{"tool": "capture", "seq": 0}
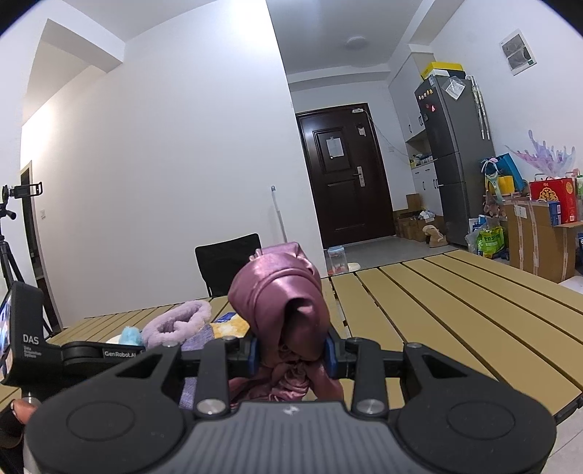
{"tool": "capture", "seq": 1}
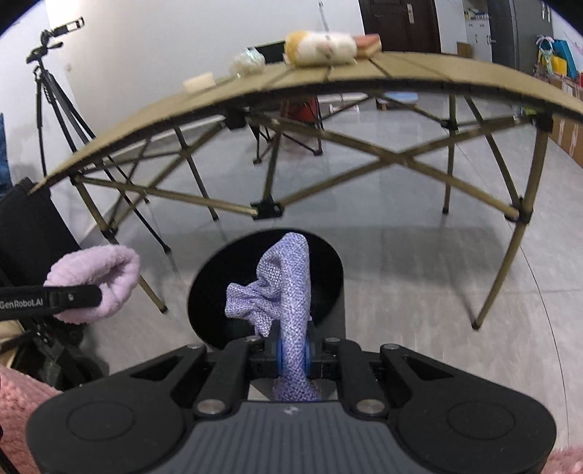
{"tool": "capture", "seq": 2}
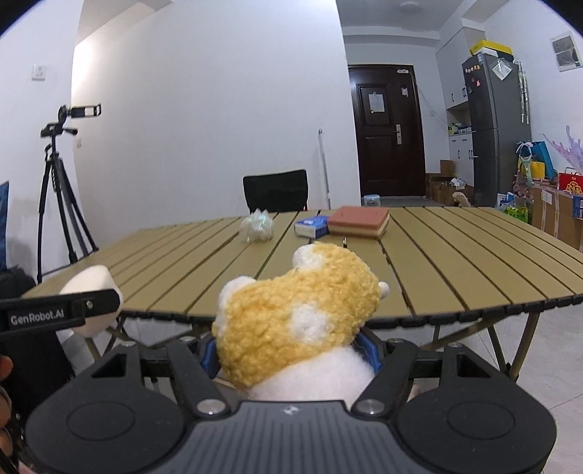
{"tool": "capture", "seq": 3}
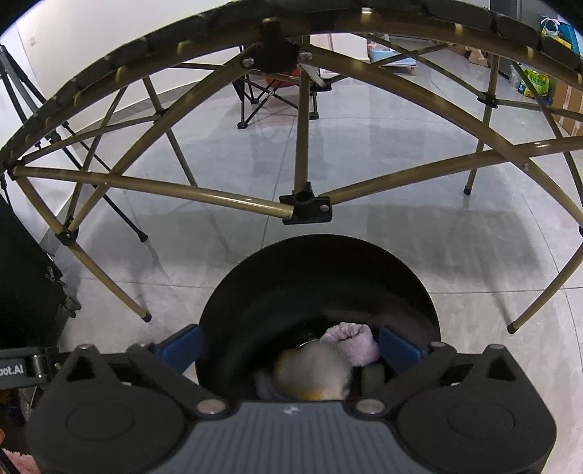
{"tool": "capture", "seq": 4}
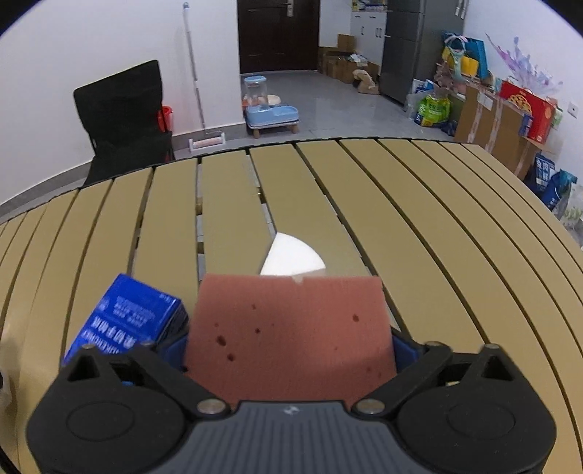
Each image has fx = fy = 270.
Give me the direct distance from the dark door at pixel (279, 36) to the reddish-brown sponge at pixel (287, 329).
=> around 3.86 meters
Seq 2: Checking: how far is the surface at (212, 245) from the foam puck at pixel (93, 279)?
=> around 0.37 meters
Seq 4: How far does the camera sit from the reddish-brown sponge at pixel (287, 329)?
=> around 0.12 meters
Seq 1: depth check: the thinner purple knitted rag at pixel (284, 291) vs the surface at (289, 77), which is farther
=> the surface at (289, 77)
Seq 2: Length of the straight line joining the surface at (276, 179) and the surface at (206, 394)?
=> around 1.47 meters
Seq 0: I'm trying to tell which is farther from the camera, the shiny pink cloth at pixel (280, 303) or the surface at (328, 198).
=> the surface at (328, 198)
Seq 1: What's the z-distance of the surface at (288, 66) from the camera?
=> around 0.42 meters
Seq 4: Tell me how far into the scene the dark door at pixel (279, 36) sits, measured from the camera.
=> around 2.59 meters
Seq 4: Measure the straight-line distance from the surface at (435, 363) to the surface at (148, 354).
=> around 0.09 meters
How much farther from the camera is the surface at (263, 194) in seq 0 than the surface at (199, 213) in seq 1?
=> 0.71 meters
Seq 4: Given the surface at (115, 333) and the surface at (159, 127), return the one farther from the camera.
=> the surface at (159, 127)
